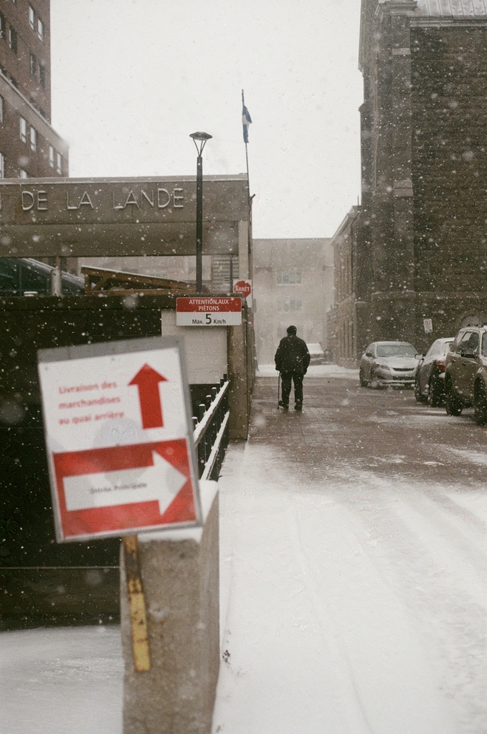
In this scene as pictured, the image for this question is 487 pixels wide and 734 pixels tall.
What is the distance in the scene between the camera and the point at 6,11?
1729 inches

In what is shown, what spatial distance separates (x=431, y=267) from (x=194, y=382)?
32316 millimetres

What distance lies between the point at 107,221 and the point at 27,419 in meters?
23.7

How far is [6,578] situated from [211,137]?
12133mm

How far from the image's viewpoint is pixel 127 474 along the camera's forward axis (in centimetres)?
266

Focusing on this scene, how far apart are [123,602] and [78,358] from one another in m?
0.87

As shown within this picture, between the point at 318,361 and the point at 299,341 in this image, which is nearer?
the point at 299,341

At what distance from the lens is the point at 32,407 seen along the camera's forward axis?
41.5 ft

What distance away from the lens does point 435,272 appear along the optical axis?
135 ft

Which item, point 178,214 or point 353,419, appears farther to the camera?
point 178,214

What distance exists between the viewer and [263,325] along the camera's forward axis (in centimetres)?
7462

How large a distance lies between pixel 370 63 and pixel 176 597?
47.2 m

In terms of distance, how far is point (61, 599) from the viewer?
12695 millimetres

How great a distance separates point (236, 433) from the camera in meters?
11.7

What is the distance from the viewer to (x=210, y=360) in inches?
446

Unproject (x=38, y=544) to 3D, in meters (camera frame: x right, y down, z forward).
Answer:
(-4.08, 3.53, 15.45)

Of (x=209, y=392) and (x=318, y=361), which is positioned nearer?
(x=209, y=392)

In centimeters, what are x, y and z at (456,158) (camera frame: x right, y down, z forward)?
(1128, -1103, 4109)

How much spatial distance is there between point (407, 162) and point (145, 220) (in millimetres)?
14902

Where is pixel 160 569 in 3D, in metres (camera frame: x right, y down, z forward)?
(-0.29, 0.71, 2.73)

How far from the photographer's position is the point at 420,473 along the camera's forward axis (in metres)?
8.78

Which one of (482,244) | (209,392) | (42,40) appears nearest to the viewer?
(209,392)

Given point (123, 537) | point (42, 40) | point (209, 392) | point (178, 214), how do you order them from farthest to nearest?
point (42, 40) > point (178, 214) > point (209, 392) > point (123, 537)
